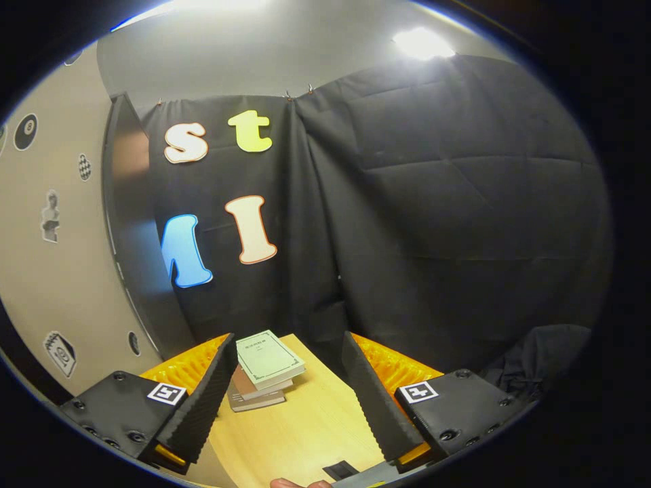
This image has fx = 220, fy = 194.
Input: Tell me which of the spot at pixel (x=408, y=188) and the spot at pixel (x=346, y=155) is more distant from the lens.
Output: the spot at pixel (x=346, y=155)
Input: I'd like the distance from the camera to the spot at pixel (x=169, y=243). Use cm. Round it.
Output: Approximately 64 centimetres.
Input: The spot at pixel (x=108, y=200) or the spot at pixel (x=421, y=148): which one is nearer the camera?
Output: The spot at pixel (x=108, y=200) is the nearer one.
